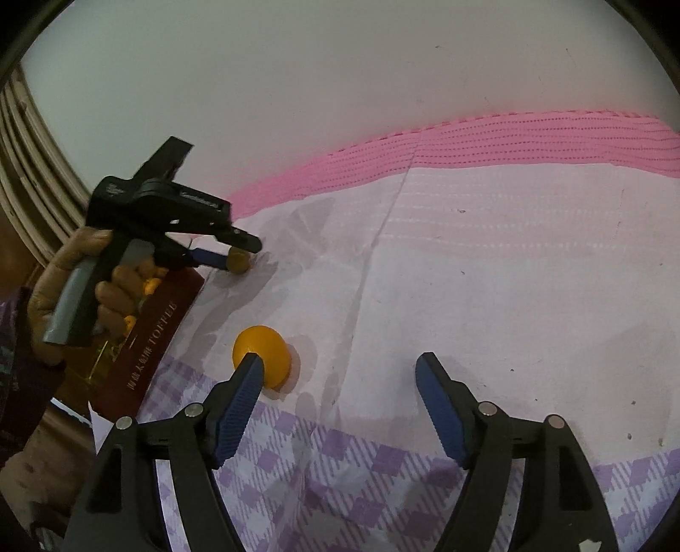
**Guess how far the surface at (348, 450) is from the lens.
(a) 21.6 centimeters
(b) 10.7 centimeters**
b

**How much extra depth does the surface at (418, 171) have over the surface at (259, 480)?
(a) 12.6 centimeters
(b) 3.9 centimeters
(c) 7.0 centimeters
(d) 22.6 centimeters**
a

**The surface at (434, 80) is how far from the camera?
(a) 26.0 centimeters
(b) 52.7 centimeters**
a

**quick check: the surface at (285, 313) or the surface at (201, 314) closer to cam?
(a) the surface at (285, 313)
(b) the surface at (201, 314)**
a

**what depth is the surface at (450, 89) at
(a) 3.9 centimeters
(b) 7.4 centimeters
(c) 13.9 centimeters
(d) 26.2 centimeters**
d

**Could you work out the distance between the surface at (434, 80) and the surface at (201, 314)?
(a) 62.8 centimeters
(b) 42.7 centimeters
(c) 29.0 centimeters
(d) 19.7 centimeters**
b

